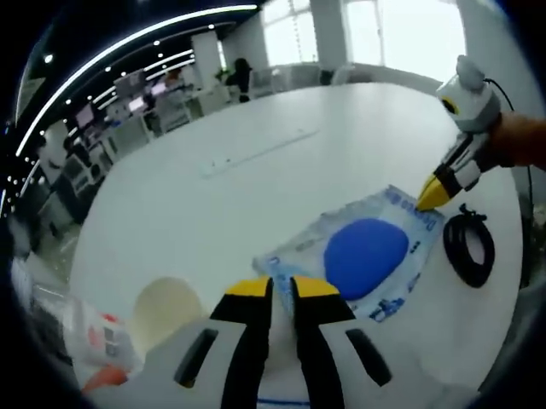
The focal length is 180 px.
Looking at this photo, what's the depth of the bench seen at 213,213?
0.259m
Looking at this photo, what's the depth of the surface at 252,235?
0.220m
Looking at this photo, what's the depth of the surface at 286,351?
0.117m
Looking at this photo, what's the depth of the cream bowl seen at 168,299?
0.091m
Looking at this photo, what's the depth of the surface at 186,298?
0.091m
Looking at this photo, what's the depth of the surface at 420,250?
0.153m
